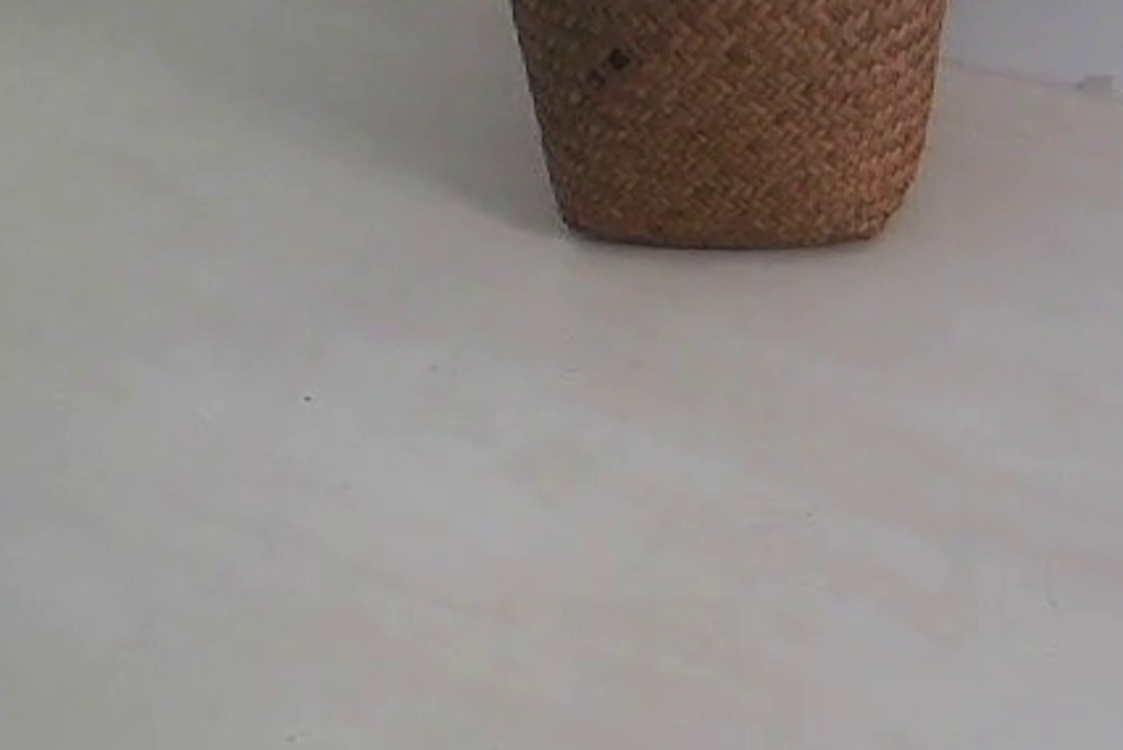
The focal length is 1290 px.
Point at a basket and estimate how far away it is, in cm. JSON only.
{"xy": [721, 103], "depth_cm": 57.0}
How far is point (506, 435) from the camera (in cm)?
54.2
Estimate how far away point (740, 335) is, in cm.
58.5
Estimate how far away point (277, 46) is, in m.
0.801
